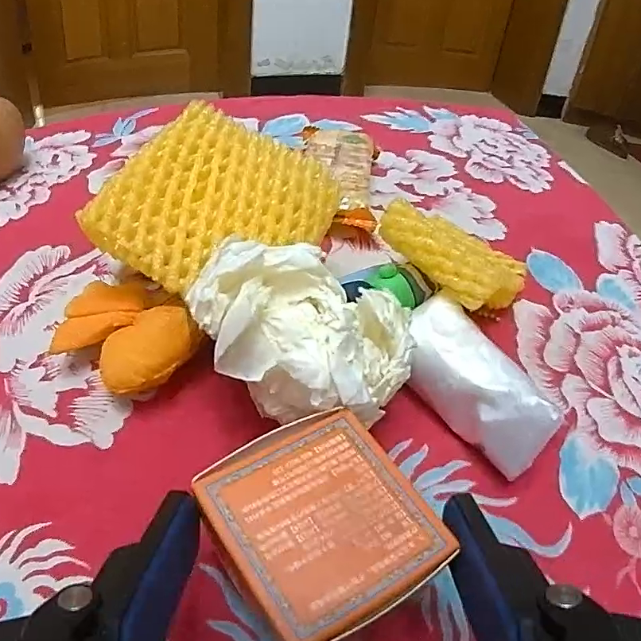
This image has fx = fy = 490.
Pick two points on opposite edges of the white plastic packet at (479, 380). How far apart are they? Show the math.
Physical span: about 3.3 cm
Endpoints: (441, 419), (506, 354)
Span in pixels = sqrt((506 - 441)^2 + (419 - 354)^2) = 92 px
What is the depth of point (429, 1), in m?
1.614
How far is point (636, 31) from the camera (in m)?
1.551
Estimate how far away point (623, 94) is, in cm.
186.8
